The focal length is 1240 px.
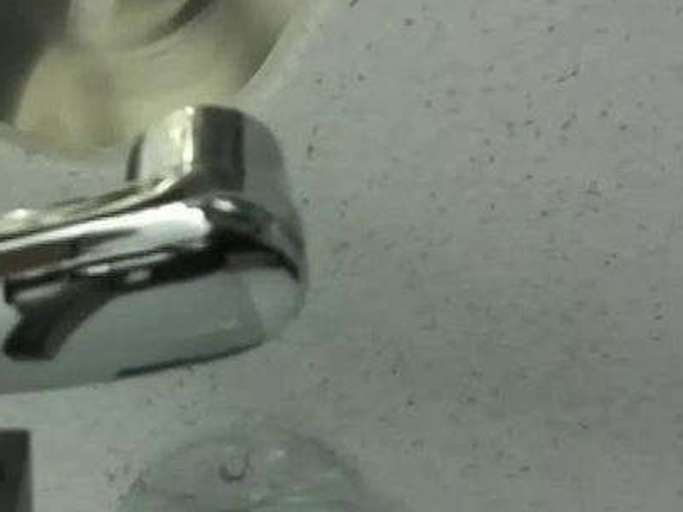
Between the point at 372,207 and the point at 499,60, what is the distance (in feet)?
0.16

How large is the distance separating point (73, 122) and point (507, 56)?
115 millimetres

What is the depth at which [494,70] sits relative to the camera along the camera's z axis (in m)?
0.32

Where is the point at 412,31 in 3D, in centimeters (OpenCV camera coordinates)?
(1.6, -5.3, 30.5)

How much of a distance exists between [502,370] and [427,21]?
0.12 meters

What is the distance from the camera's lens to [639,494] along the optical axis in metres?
0.42

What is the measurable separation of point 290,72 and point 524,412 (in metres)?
0.14

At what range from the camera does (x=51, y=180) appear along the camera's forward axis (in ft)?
1.01

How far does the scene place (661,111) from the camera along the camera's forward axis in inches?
13.02

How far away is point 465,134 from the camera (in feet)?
1.06

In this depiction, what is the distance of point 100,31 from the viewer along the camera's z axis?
1.336 ft

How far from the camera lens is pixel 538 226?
1.134 ft

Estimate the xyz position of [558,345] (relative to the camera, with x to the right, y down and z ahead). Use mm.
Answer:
(61, 26, 372)

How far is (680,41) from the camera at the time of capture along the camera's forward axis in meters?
0.32

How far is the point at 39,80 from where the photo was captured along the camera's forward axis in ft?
1.27

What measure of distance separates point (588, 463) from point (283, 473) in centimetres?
9.9

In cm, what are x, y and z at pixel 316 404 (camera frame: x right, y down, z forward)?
(-0.8, 4.4, 36.9)
